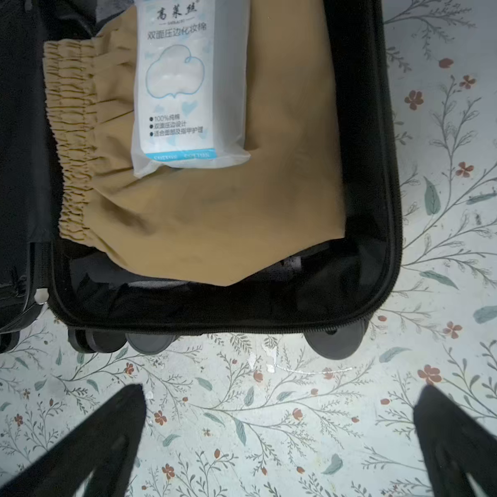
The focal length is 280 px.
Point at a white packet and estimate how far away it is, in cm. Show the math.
Pixel: (189, 86)
Edges: (134, 88), (245, 88)
Apparent size = 245 - 134 = 111 px
Physical size ≈ 8.5 cm
Distance from the camera = focal length · physical size / apparent size = 280 · 8.5 / 111 = 21.4 cm
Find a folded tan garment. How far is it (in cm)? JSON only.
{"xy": [219, 206], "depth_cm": 21.5}
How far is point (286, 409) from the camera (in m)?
0.312
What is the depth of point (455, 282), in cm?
26.1
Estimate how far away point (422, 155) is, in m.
0.270
